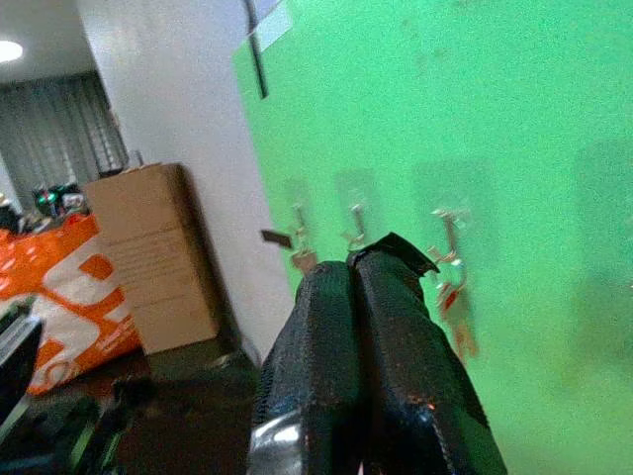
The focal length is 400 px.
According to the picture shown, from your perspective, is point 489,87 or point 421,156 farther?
point 421,156

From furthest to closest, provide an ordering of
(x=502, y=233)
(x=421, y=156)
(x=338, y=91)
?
(x=338, y=91) → (x=421, y=156) → (x=502, y=233)

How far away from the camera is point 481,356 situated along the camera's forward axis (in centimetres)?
19.5

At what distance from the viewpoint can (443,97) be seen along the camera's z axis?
0.166m

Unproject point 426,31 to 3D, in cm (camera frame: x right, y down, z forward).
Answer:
(4.5, -8.3, 16.3)

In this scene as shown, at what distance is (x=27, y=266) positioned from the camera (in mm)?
844

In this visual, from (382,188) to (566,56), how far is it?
4.58 inches

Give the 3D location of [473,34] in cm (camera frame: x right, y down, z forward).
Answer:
(5.7, -7.2, 14.5)

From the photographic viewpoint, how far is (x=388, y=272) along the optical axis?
0.276 feet

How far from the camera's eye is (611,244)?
0.124 meters

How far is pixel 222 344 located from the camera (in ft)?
2.818

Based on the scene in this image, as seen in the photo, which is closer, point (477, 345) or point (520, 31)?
point (520, 31)

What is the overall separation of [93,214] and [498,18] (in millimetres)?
890

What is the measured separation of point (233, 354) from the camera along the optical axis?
2.645ft

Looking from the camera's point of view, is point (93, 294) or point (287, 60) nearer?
point (287, 60)

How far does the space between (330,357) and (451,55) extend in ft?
0.460

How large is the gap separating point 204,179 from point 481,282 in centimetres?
63.8

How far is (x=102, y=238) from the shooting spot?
85.8 centimetres

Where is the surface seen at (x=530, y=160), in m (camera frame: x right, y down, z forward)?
(0.075, -0.025, 0.140)

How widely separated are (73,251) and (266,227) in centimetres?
61.3

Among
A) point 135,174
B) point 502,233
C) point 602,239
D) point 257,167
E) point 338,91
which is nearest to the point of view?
point 602,239

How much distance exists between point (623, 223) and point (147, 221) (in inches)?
33.68

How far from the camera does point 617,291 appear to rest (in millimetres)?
128
